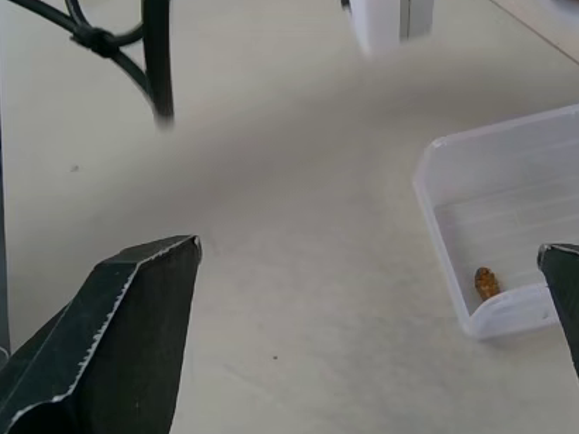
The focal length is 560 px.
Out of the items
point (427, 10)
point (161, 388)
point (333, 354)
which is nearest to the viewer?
point (161, 388)

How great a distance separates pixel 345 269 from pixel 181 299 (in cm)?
19.9

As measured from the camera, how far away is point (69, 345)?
0.064 meters

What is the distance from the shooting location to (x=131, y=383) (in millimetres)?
71

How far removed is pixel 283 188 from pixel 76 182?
0.467 ft

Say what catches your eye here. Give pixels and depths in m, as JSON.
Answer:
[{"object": "box", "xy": [545, 212], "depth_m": 0.276}]

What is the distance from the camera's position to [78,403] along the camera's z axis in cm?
6.0

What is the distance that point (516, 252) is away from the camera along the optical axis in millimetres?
266

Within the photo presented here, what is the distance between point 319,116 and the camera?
14.21 inches

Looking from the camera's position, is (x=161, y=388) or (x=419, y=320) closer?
(x=161, y=388)

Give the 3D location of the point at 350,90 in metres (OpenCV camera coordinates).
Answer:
(0.041, -0.084, 0.369)

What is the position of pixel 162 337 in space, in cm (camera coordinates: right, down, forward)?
(-1.8, 1.8, 8.3)

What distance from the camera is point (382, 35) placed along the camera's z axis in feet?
0.596

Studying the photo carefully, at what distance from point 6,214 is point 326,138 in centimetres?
21.0

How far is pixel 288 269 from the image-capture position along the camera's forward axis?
29.4 cm

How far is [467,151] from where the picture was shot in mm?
303

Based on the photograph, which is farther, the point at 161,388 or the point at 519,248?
the point at 519,248

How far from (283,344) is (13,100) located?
0.322 meters
